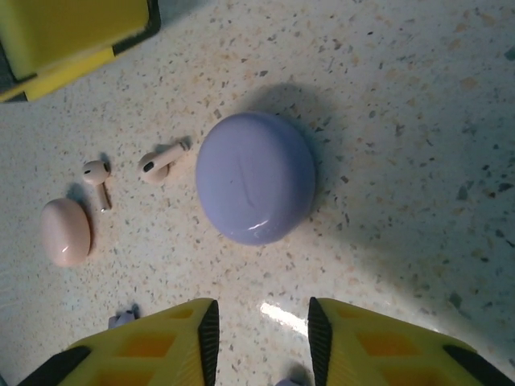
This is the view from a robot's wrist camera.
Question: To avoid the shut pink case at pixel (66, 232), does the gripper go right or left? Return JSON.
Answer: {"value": "right"}

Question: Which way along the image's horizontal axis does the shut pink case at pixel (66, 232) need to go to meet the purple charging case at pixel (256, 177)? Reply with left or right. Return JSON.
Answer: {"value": "right"}

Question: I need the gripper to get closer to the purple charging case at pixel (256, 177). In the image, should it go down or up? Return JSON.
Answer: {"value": "up"}

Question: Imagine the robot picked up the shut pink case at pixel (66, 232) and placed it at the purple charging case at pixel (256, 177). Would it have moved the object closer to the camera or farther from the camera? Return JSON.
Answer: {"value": "closer"}

